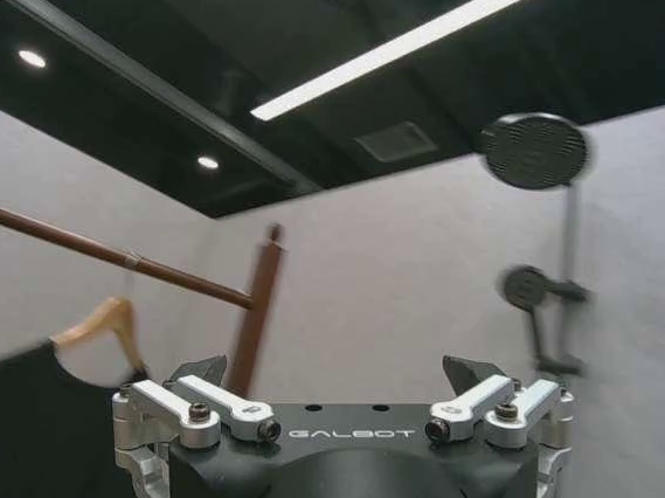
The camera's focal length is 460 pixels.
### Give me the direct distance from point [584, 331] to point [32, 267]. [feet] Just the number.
4.7

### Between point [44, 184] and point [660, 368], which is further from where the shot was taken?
point [44, 184]

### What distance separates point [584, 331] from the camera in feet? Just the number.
2.6

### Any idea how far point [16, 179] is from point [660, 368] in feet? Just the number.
5.3

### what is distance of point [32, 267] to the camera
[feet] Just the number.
4.3

